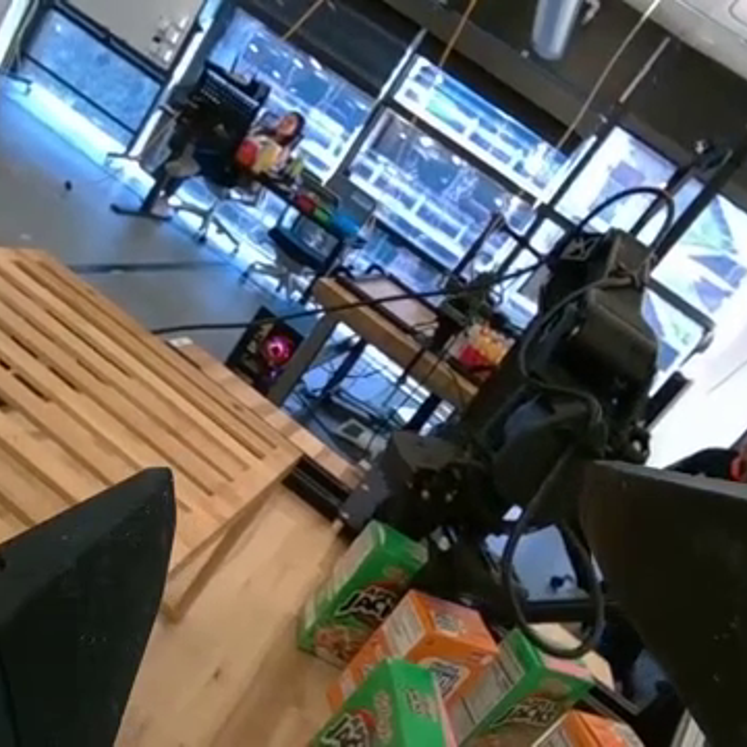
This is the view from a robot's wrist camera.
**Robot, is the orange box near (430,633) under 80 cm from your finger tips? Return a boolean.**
true

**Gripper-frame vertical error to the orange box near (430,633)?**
27.7 cm down

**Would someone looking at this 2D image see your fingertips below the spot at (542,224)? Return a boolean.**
true

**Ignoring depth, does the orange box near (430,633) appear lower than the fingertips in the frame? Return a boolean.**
true

